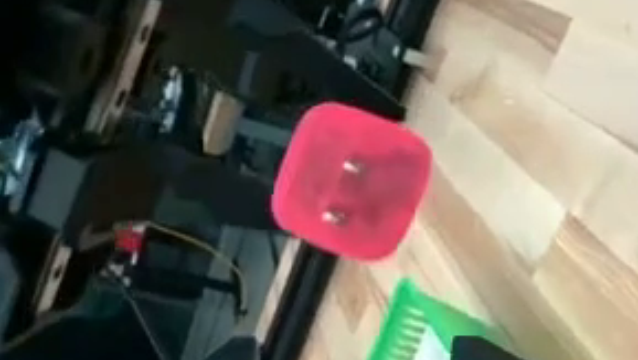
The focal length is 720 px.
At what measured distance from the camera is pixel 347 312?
652 mm

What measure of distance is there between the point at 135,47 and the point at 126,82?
0.034 ft

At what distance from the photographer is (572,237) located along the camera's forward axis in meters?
0.373

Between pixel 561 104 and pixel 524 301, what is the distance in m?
0.114

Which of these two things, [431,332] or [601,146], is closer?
[601,146]

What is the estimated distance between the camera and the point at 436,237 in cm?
52.3

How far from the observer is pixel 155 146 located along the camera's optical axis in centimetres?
21.1

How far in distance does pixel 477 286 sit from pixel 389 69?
27.0 cm

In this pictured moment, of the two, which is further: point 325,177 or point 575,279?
point 575,279

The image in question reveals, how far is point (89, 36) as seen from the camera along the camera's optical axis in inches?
7.45

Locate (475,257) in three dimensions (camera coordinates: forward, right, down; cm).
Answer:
(46.2, 10.1, 5.0)

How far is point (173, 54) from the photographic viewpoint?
0.702 feet

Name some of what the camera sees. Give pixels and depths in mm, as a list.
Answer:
- charger [354,180]: 174 mm

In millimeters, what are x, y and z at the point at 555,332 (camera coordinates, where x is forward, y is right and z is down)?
(363, 120, 78)

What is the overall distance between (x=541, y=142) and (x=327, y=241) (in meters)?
0.282

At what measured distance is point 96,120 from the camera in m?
0.208

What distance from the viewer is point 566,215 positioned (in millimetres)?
383

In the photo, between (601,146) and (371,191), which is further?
(601,146)
